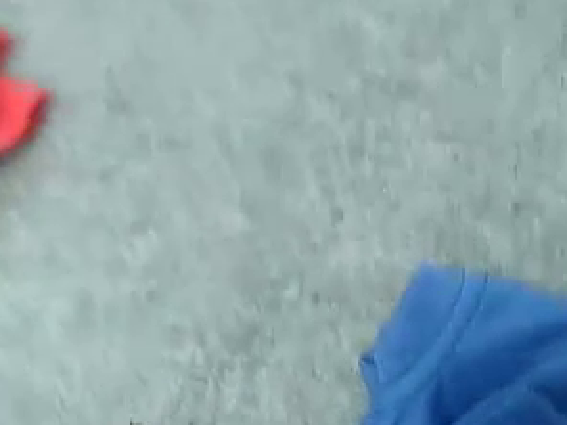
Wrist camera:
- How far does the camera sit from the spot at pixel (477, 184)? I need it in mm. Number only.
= 370
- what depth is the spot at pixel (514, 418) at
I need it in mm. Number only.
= 299
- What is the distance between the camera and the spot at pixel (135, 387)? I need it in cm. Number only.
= 33.6
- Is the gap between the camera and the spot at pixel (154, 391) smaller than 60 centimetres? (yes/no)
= yes
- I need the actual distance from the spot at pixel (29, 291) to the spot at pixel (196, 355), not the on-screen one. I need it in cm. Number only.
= 7.8
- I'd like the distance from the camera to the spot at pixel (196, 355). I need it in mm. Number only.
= 341
